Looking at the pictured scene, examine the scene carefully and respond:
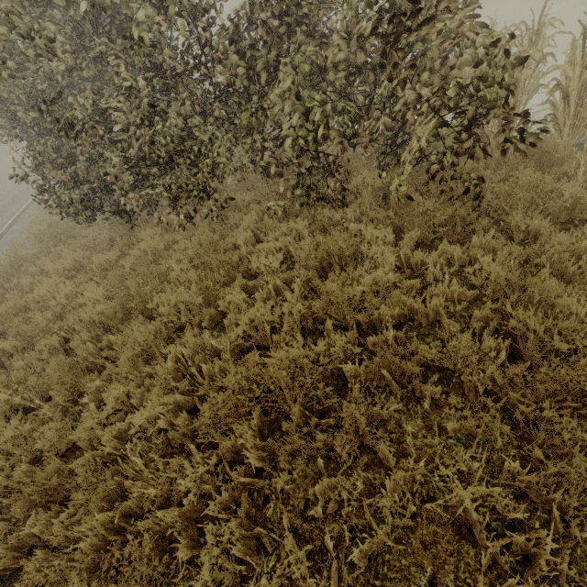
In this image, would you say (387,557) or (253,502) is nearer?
(387,557)

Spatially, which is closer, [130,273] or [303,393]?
[303,393]

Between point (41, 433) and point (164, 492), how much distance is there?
93.2 inches

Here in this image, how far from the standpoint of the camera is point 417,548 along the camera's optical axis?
208 centimetres

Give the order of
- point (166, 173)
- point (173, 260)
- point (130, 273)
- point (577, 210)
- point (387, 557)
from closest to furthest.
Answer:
point (387, 557) → point (577, 210) → point (166, 173) → point (173, 260) → point (130, 273)

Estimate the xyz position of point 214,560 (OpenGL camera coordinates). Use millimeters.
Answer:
(-581, -1957, -2148)

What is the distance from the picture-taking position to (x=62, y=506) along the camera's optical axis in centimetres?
302

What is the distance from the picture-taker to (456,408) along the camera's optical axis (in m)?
2.65

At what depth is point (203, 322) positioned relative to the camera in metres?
4.58

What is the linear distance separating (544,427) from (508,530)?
0.75m

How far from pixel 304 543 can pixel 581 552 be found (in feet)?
5.95

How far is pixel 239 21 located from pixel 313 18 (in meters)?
1.17

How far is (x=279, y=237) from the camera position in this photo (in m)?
5.11

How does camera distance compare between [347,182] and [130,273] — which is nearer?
[347,182]

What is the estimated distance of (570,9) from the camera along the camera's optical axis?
13.3 metres

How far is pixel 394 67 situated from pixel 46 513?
613 cm

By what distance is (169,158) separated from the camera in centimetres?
470

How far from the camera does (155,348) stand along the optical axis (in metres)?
4.11

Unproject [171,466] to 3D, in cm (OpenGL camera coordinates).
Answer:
(-125, -178, -302)

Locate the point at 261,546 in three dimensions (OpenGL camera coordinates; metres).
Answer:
(-0.26, -2.04, -2.37)

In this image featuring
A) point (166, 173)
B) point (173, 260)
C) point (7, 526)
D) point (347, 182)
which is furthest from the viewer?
point (347, 182)

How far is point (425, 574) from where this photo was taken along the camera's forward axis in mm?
1872

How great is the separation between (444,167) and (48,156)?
7.97 m
